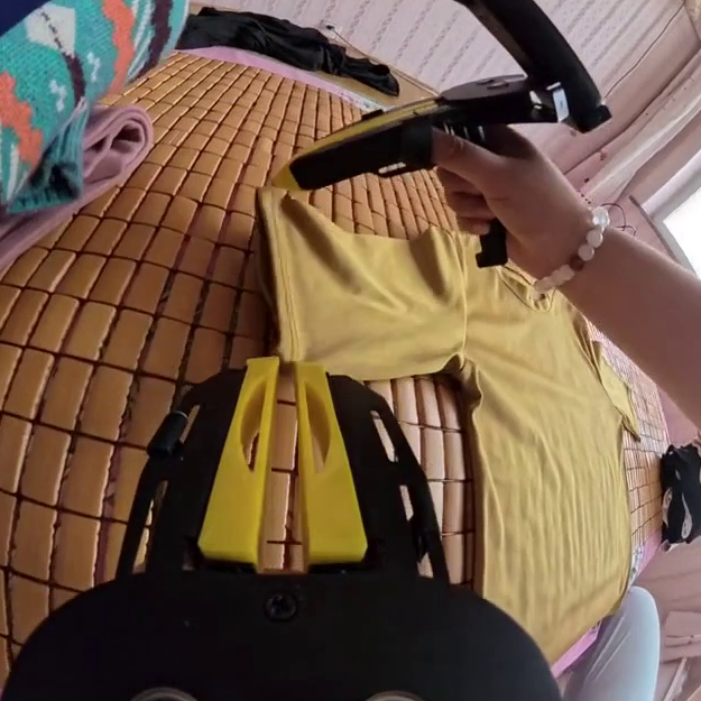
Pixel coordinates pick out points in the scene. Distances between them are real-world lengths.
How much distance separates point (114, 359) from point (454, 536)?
0.879ft

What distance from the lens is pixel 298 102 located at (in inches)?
17.17

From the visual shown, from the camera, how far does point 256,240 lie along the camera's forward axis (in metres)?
0.244

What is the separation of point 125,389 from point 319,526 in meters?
0.145

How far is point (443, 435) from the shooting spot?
0.248m

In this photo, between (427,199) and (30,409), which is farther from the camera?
(427,199)

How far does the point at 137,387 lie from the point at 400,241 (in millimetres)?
283

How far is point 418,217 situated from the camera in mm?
407

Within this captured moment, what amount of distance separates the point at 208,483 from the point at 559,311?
2.139 feet

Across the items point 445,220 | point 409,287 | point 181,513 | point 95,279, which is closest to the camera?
point 181,513

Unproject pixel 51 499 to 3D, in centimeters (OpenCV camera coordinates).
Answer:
(-14.7, 7.6, 10.0)

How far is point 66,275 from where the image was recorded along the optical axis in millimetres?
152

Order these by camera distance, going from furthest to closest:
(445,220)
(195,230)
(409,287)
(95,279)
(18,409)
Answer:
(445,220)
(409,287)
(195,230)
(95,279)
(18,409)

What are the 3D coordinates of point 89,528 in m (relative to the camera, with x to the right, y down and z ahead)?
(-0.126, 0.090, 0.105)

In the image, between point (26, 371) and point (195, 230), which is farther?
point (195, 230)

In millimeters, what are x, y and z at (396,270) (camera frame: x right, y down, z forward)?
(45, -75, 297)

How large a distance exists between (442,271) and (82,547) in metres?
0.360

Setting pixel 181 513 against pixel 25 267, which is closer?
pixel 181 513

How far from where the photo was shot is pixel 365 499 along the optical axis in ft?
0.236

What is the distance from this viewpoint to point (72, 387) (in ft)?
0.426

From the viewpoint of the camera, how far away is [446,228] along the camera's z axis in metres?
0.436

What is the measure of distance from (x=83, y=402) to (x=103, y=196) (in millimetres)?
179

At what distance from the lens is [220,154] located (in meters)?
0.277
